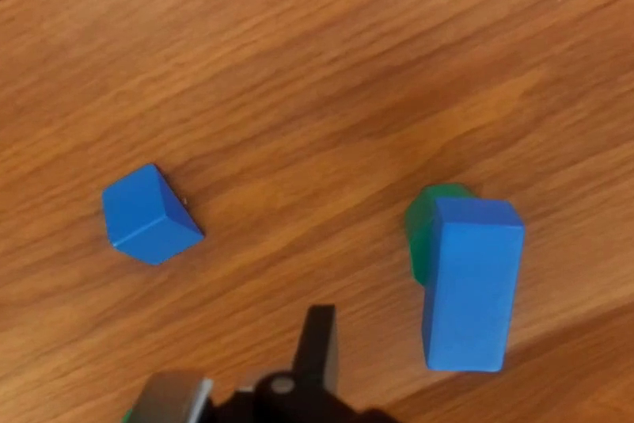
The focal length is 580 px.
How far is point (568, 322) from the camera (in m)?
0.293
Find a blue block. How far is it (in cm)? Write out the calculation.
Location: (477, 243)
Edges: (464, 370), (481, 199)
Size in the image = sqrt((481 - 464)**2 + (370 - 199)**2) = 172 px
Real size ~ 6.5 cm
Distance from the camera = focal length * real size / size in the image = 580 * 6.5 / 172 = 21.9 cm
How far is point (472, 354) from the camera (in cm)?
21.8
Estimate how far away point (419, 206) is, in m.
0.255
